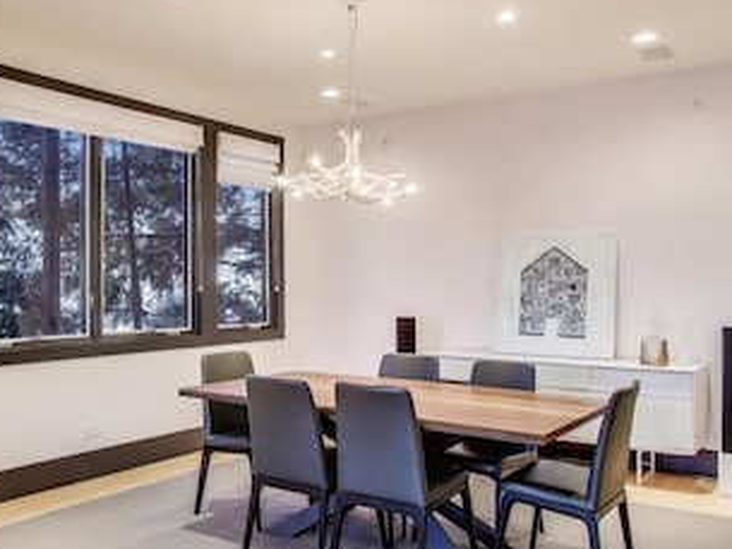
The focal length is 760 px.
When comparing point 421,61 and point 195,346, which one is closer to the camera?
point 421,61

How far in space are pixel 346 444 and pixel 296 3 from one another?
2281 mm

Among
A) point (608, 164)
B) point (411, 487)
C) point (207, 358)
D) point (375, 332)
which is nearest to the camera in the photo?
point (411, 487)

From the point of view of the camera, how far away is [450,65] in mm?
5143

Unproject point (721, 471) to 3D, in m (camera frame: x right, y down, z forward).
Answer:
(2.26, 1.26, 4.70)

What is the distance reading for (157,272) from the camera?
582 cm

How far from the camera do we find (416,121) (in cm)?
650

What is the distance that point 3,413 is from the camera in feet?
15.3

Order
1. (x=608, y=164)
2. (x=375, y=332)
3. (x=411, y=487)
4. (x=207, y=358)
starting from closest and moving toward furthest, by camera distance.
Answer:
(x=411, y=487) < (x=207, y=358) < (x=608, y=164) < (x=375, y=332)

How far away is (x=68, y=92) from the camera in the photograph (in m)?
5.14

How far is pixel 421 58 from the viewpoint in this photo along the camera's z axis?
4984 mm

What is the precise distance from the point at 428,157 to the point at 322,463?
3625mm

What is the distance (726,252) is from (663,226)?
0.46m

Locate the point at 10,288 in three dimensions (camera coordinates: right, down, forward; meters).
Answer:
(-2.26, 0.10, 4.89)

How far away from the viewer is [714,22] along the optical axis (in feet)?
14.0

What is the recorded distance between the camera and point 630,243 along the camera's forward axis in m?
5.44

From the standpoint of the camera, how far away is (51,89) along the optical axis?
504 centimetres

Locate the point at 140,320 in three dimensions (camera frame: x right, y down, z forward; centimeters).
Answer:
(-168, 35, 570)

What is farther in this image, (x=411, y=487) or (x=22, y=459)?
(x=22, y=459)

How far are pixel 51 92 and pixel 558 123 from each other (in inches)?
141

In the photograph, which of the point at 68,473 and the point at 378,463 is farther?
the point at 68,473

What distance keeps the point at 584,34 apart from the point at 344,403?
8.89 ft

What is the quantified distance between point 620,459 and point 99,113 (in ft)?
13.4
